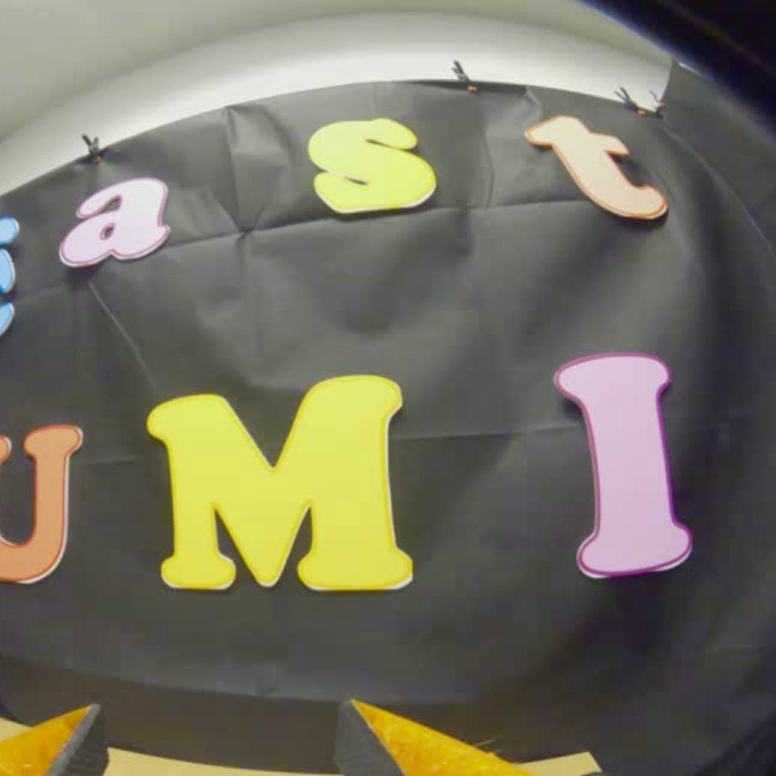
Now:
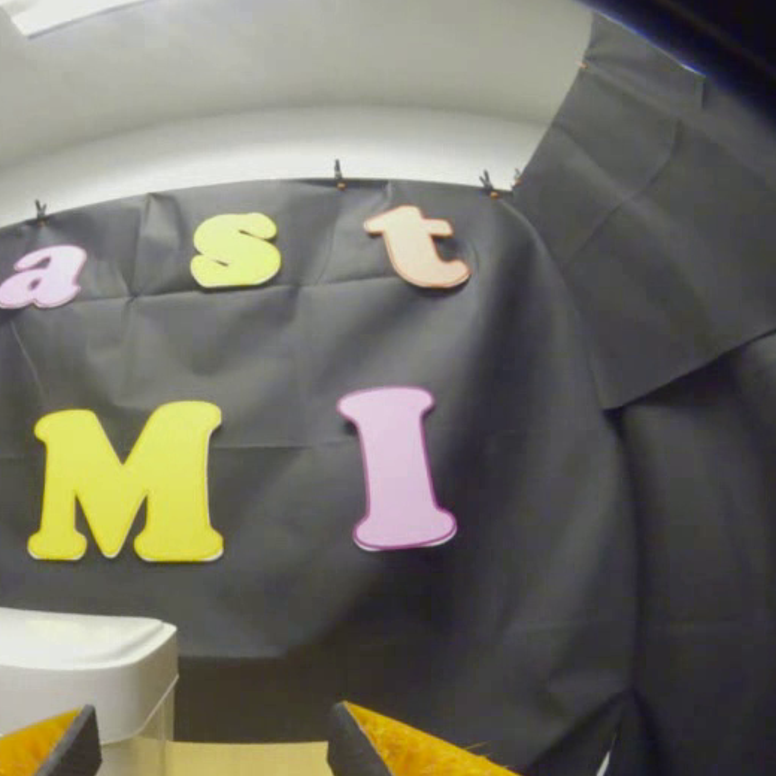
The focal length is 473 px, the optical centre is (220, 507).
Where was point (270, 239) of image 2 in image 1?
[412, 150]
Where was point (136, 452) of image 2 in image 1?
[290, 450]
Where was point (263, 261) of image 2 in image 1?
[411, 178]
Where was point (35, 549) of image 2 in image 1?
[171, 576]
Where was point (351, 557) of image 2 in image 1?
[573, 585]
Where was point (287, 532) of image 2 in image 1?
[495, 551]
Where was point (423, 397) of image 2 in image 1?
[657, 370]
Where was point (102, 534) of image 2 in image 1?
[255, 557]
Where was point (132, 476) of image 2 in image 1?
[287, 482]
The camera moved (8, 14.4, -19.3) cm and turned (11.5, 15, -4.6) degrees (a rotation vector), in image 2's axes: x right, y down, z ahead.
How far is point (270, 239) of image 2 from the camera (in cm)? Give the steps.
Same point in image 1: (412, 150)
Lens distortion: too large to triangulate
Depth ≈ 85.9 cm
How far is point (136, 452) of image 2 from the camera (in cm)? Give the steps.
Same point in image 1: (290, 450)
Lens distortion: too large to triangulate
Depth ≈ 79.3 cm
